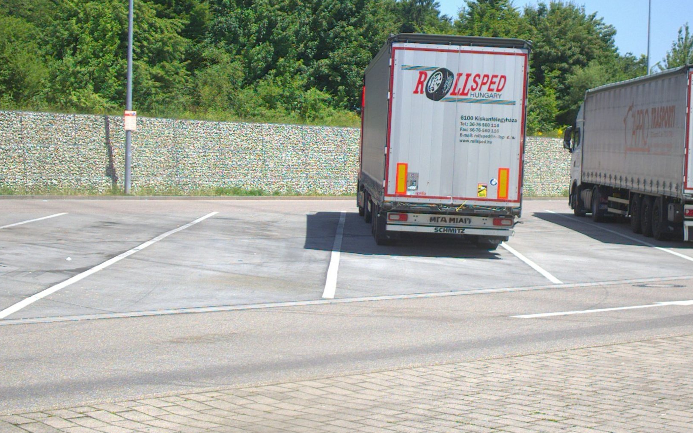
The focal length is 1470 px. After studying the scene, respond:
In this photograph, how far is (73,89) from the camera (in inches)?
1977

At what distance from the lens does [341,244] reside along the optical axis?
28.8m

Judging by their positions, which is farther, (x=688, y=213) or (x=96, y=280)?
(x=688, y=213)

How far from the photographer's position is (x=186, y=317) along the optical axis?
16228 millimetres

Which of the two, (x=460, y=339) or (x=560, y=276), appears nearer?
(x=460, y=339)

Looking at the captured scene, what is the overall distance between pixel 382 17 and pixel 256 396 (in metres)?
53.3

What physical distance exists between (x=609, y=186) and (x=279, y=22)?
63.3 ft

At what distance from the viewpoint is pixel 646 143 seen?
124 feet

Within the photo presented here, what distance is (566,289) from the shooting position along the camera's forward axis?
21331mm

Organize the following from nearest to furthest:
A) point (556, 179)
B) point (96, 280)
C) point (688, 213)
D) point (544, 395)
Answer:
point (544, 395) → point (96, 280) → point (688, 213) → point (556, 179)

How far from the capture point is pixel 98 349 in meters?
12.9

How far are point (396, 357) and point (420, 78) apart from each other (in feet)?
48.2

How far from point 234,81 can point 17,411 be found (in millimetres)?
46300

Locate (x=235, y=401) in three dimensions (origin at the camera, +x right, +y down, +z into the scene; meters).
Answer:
(-0.67, 1.11, 8.90)

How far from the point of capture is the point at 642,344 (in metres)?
12.3

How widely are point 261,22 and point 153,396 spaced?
4816cm

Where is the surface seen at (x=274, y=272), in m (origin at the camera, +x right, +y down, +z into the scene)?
(-1.10, 0.85, 22.46)

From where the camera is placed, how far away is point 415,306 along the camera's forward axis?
58.6ft

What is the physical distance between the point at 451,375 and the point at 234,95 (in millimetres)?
44832

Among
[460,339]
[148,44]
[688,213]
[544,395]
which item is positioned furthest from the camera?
[148,44]

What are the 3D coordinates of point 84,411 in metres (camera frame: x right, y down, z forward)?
(-1.49, 1.10, 8.36)

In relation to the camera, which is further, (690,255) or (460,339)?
(690,255)

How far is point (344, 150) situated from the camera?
5553 centimetres
